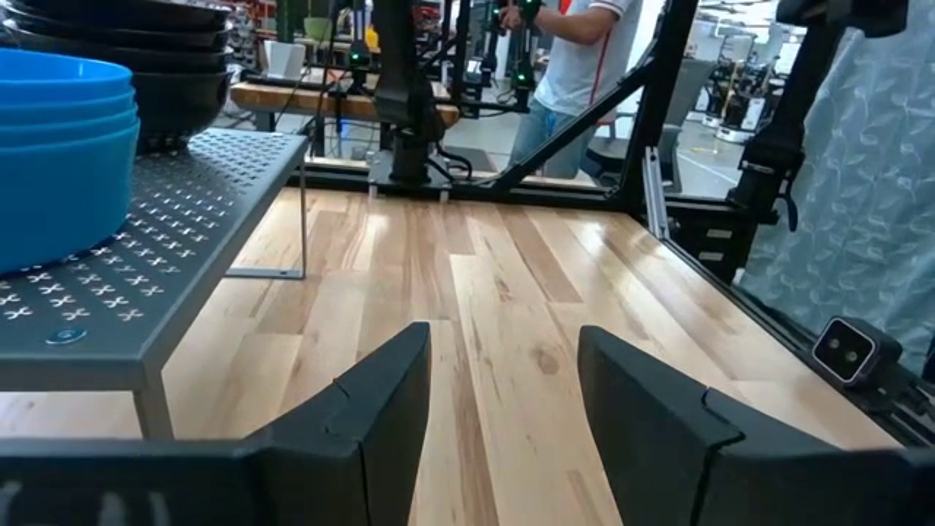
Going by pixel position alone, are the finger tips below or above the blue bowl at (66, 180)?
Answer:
The finger tips appear below the blue bowl at (66, 180) in the camera image.
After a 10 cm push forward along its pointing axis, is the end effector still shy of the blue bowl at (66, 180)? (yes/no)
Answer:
no
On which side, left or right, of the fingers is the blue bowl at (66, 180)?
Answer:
To bring the tool in line with the blue bowl at (66, 180), nudge it left.
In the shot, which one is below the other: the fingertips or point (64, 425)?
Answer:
In the shot, point (64, 425) is below the fingertips.
